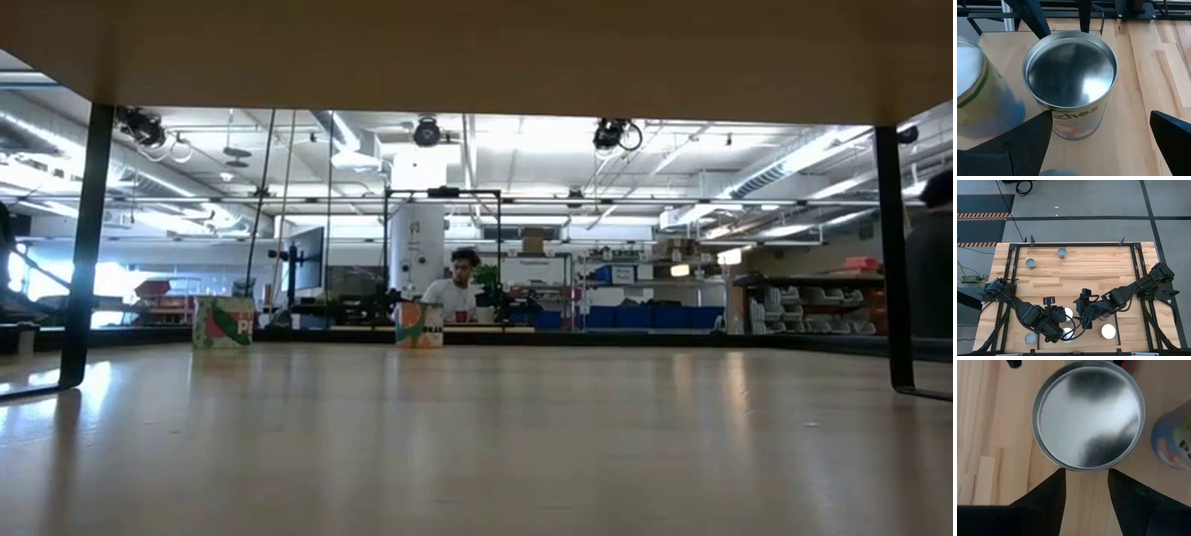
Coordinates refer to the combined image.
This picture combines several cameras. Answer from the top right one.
### how far away is the steel-topped can at x=1070, y=83 from the camera in this shot
[inches] Format: JSON
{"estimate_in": 4.0}

### Would you say the steel-topped can at x=1070, y=83 is left or right of the gripper? Format: JSON
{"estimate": "left"}

### Is the pale-topped can at x=963, y=88 on the left or right of the gripper as seen in the photo? Format: JSON
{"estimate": "left"}

### Which way, up or down in its own camera frame, should the end effector shift to point directly at the pale-topped can at x=963, y=88? Format: JSON
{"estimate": "up"}

